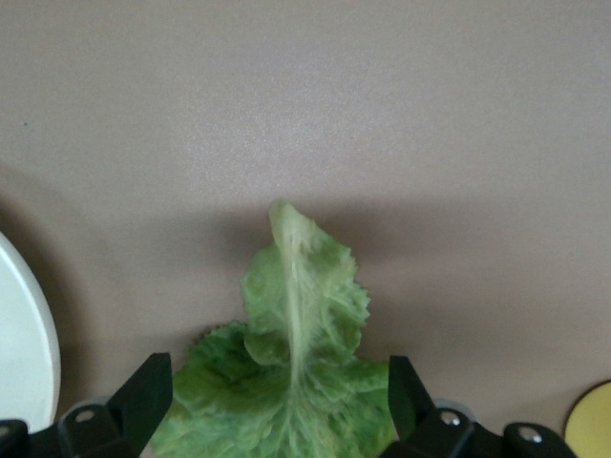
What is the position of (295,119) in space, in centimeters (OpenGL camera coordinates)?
(-0.6, 5.3, -17.8)

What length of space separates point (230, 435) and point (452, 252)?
0.142m

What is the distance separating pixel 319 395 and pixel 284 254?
0.072 m

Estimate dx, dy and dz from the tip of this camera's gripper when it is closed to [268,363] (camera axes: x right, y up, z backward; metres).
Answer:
(-0.008, -0.003, -0.012)

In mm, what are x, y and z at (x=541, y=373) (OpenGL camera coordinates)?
(122, -75, -191)

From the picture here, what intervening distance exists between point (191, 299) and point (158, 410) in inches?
2.47

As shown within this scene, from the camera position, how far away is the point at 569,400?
0.192 m

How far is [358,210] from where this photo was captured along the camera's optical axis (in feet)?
0.599

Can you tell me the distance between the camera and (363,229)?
0.184m

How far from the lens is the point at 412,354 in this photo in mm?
192

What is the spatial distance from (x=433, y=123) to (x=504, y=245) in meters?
0.070

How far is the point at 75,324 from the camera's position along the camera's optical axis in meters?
0.192

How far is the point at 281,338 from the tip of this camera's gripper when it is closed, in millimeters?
15

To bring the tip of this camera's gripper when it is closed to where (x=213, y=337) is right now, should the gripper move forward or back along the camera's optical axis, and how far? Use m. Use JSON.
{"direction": "forward", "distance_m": 0.026}

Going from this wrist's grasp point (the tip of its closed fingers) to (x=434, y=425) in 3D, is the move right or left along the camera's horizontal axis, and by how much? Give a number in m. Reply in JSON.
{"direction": "right", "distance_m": 0.046}

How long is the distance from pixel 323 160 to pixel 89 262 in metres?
0.130

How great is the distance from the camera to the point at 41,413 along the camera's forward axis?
179 mm

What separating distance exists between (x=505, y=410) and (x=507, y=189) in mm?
117

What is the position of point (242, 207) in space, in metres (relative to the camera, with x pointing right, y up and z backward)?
(-0.033, 0.011, -0.184)

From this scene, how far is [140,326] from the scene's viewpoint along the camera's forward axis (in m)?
0.192

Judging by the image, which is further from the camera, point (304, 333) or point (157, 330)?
point (157, 330)

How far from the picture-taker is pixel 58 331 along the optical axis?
0.631 ft

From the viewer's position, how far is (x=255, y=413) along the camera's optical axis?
6.89 inches
